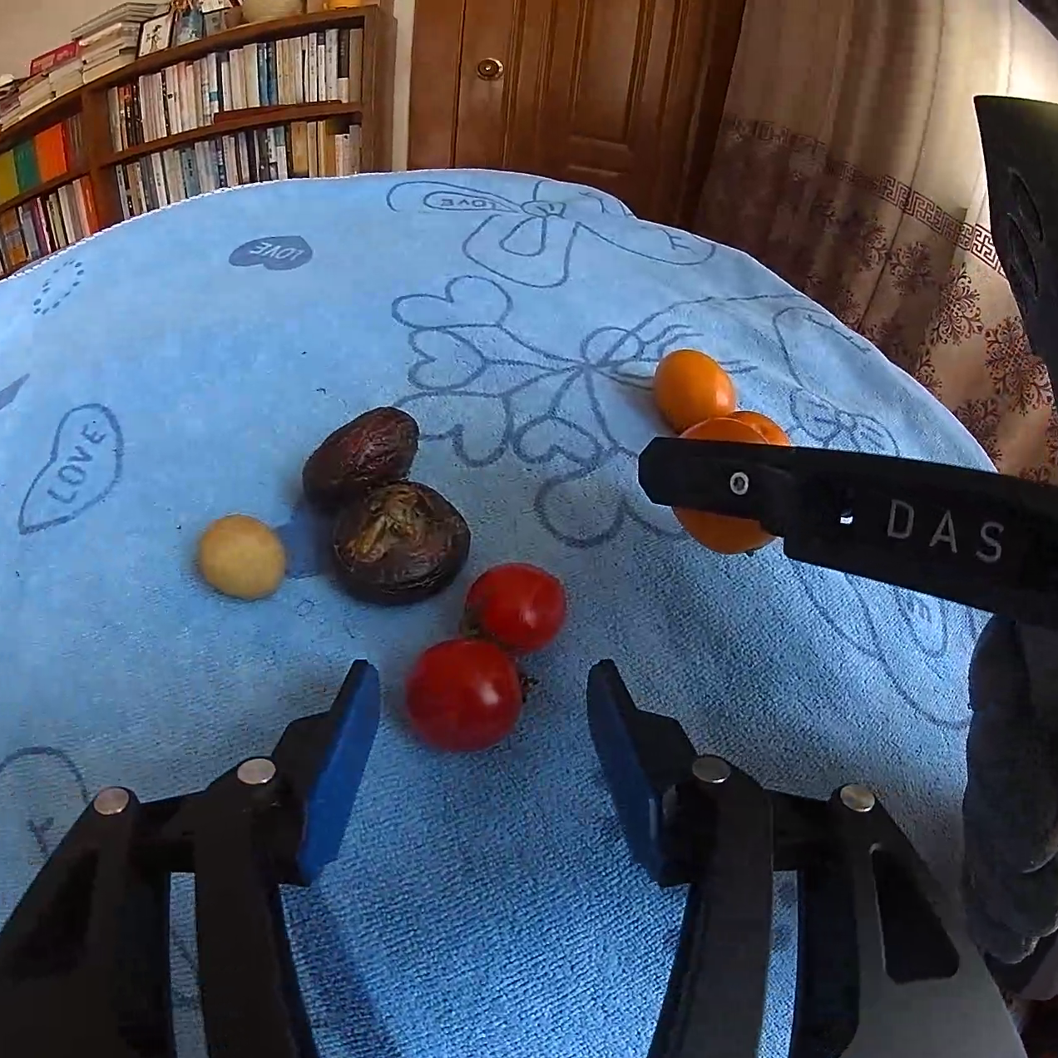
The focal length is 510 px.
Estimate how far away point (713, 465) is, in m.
0.11
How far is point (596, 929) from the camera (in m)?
0.10
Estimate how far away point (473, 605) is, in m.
0.14
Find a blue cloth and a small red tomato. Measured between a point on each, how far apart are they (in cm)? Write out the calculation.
Blue cloth: pixel (57, 407), depth ≈ 19.7 cm
Small red tomato: pixel (464, 689), depth ≈ 11.5 cm
Difference in the image plane ≈ 24.6 cm
Depth difference = 19.7 − 11.5 = 8.2 cm
Total distance = √(difference in the image plane² + depth difference²) = √(24.6² + 8.2²) = 25.9 cm
